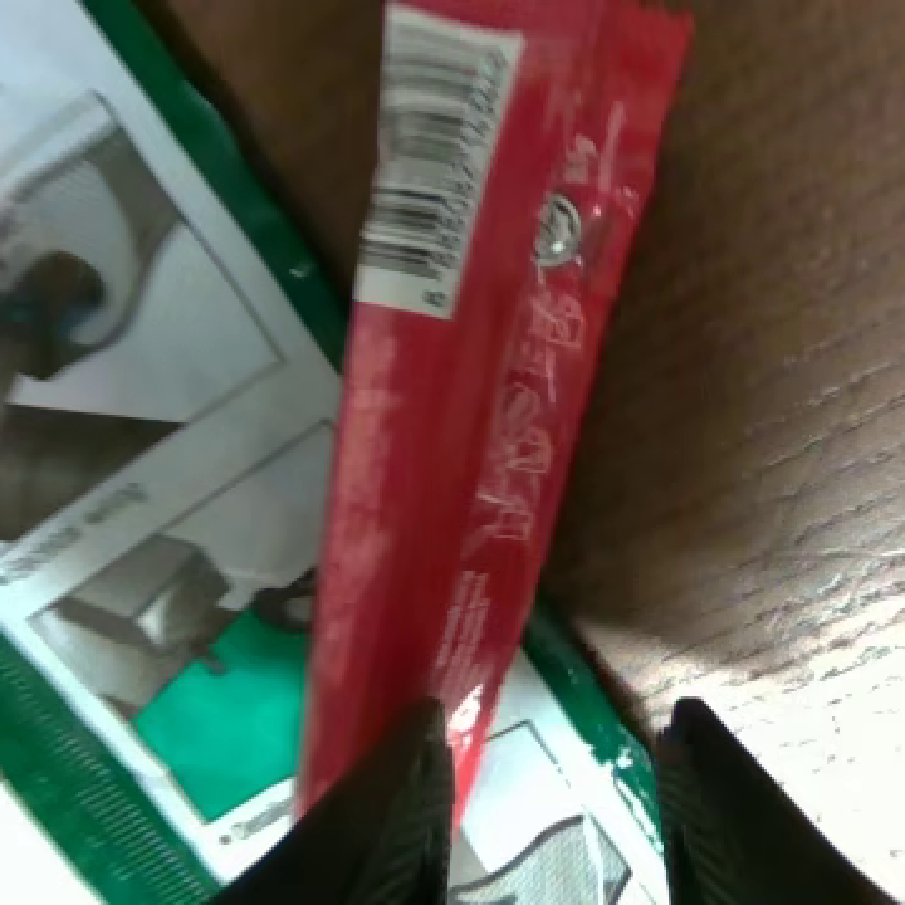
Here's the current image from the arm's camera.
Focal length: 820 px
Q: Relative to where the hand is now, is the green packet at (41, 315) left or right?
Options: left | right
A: left
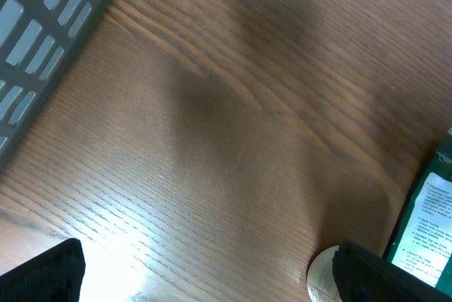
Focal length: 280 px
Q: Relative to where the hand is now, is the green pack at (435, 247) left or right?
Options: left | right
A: right
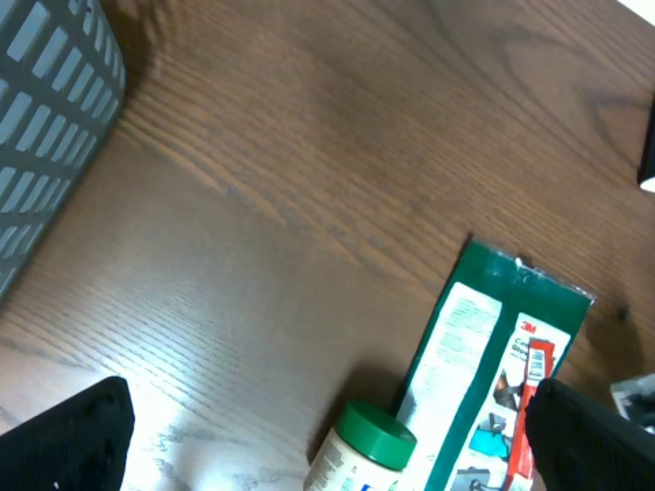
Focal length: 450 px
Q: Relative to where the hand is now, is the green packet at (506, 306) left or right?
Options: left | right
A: right
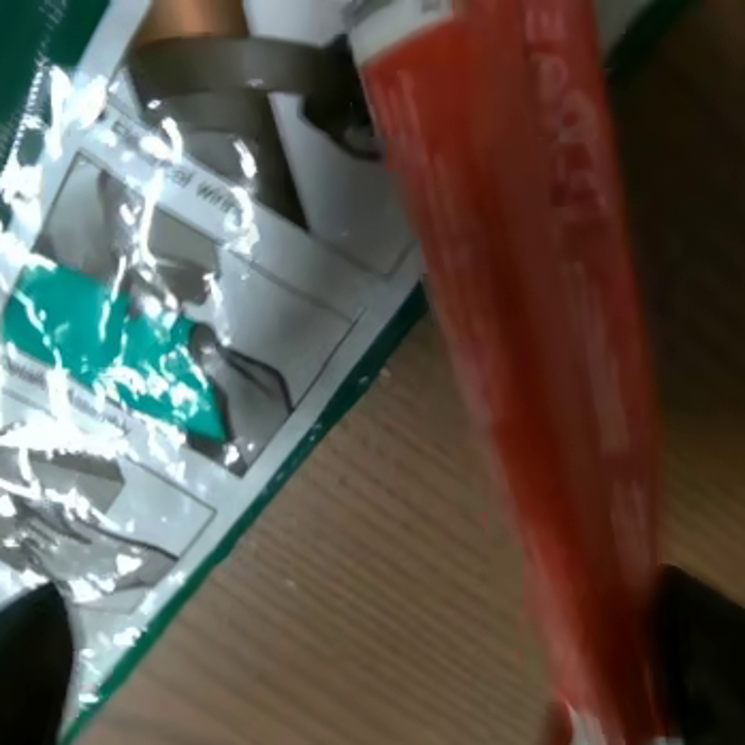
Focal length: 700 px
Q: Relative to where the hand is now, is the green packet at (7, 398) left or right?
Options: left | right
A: left
